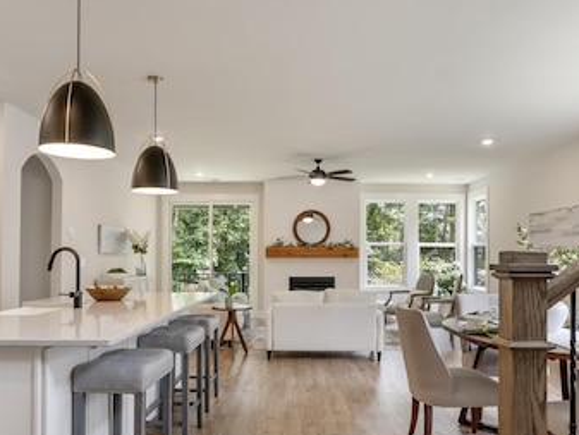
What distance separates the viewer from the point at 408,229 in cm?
917

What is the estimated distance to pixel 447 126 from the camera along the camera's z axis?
522cm

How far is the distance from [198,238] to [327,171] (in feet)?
9.39

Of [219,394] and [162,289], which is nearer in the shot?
[219,394]

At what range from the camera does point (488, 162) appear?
718 cm

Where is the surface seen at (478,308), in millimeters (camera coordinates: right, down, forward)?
(1829, 891, 4777)

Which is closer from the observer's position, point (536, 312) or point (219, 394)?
point (536, 312)

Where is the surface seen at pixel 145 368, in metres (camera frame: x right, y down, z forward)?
(-0.64, 0.68, 2.20)

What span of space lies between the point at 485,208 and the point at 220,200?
460 cm

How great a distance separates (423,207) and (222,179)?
12.1 feet

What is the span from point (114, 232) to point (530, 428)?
657 cm

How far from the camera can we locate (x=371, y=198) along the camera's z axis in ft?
30.3

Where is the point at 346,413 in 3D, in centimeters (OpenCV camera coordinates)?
(43, 149, 369)

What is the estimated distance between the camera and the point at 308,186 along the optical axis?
340 inches

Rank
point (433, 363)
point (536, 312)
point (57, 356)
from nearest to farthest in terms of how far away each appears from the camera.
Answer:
point (536, 312) → point (57, 356) → point (433, 363)

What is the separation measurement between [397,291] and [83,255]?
5.06 m

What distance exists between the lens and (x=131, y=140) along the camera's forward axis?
5880 millimetres

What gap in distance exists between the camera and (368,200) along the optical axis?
30.3 ft

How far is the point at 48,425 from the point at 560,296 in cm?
194

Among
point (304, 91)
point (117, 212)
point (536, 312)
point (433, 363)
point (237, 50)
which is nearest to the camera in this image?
point (536, 312)

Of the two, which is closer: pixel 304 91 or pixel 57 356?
pixel 57 356

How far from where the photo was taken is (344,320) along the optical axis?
18.3 feet

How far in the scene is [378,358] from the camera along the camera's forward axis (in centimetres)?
554
